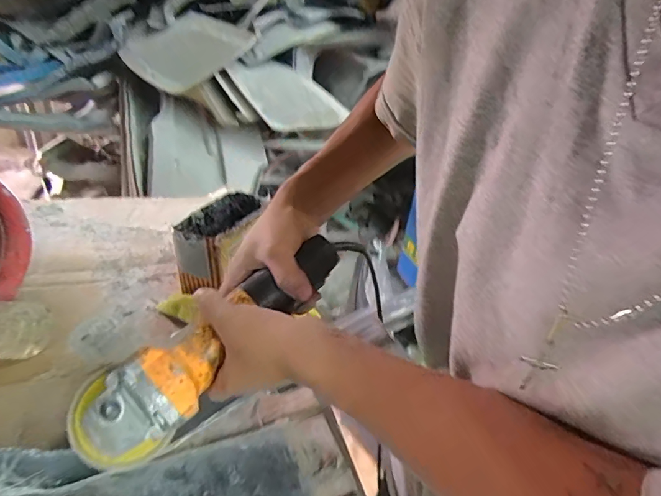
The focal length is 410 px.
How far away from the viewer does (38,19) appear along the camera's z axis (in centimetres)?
143.6

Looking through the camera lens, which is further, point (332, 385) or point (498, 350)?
point (332, 385)

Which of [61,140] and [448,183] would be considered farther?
[61,140]

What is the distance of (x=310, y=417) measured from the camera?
0.519 metres

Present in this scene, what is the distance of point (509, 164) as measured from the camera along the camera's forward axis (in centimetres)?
22.6

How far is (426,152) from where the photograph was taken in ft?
1.026

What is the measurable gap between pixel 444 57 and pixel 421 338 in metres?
0.212

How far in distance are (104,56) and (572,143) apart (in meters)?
1.684

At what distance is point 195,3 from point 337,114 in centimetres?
61.5

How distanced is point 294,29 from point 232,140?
0.489 meters

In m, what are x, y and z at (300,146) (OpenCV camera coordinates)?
(-0.151, -0.508, 2.029)

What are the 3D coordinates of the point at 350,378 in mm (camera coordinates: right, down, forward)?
(14, 92, 288)

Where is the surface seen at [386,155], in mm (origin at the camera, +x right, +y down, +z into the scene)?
(64, -106, 468)

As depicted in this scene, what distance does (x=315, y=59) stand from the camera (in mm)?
1665

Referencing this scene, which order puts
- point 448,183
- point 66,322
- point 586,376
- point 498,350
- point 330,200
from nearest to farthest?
point 586,376
point 498,350
point 448,183
point 330,200
point 66,322

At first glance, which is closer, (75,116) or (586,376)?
(586,376)

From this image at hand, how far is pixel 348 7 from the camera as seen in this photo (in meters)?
1.579

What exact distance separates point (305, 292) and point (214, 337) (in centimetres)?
9.2

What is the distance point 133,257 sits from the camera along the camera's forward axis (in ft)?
2.632

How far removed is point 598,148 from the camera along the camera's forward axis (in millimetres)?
174

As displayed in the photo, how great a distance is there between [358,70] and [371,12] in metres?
0.244

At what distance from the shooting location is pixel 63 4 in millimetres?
1416

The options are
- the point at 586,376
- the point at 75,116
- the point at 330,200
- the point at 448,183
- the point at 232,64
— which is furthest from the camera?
the point at 75,116
